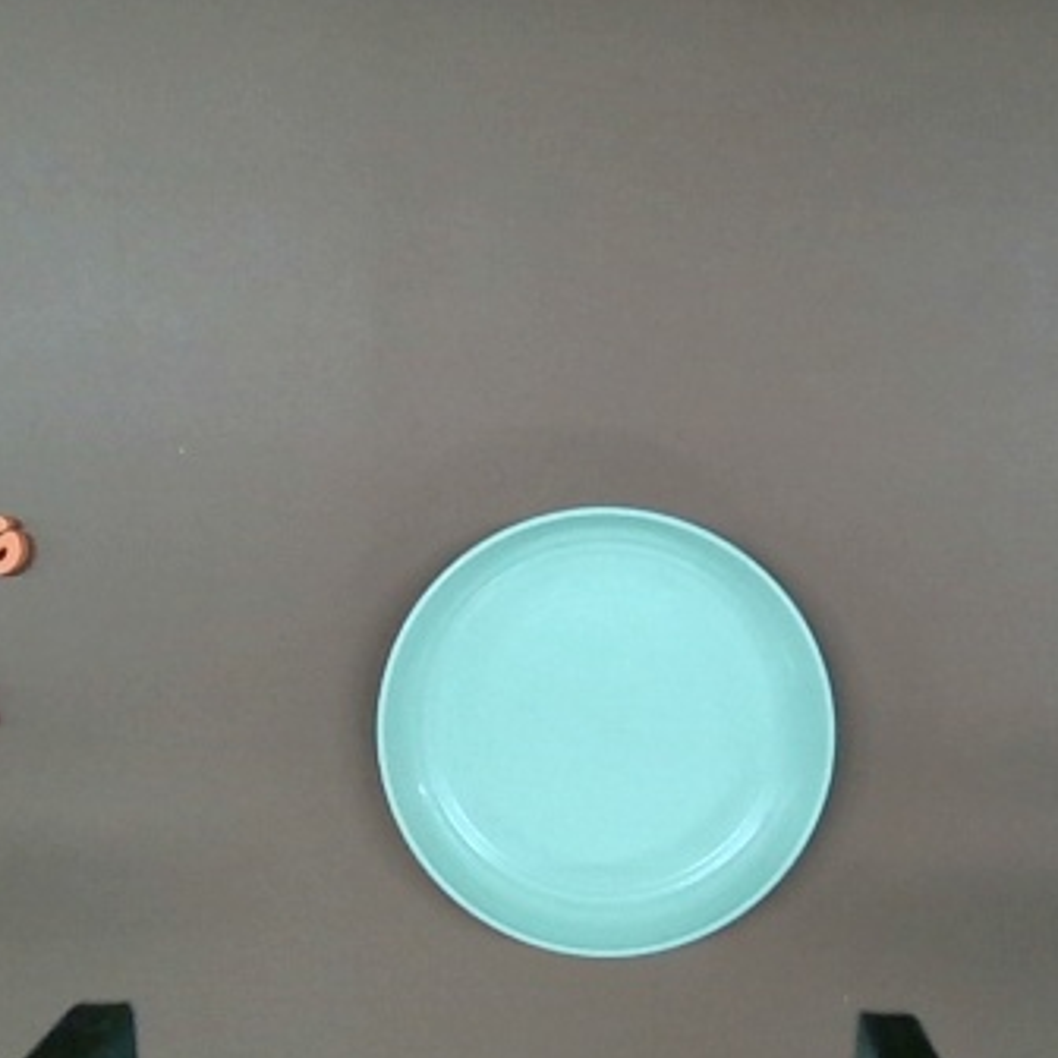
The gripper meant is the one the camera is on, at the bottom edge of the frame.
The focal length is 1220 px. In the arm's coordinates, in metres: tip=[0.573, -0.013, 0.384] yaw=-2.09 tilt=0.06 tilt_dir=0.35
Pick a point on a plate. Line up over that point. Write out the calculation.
Plate: pixel (602, 710)
Where the gripper would land: (592, 663)
Error right in the image ≈ 0.004 m
Error up in the image ≈ -0.021 m
Image right, in the arm's axes = (cos(yaw), sin(yaw)) = (cos(-2.09), sin(-2.09)) = (-0.496, -0.868)
Image up, in the arm's axes = (-sin(yaw), cos(yaw)) = (0.868, -0.496)
Move = error right × image right + error up × image up = 0.004 × (-0.496, -0.868) + (-0.021) × (0.868, -0.496) = (-0.020, 0.007) m
Target = tip + move = (0.573, -0.013) + (-0.020, 0.007) = (0.553, -0.006) m
Distance to move = √((-0.020)² + 0.007²) = 0.021 m
Lined up before the move (within 0.02 m)? 0.021 ≥ 0.02, so no
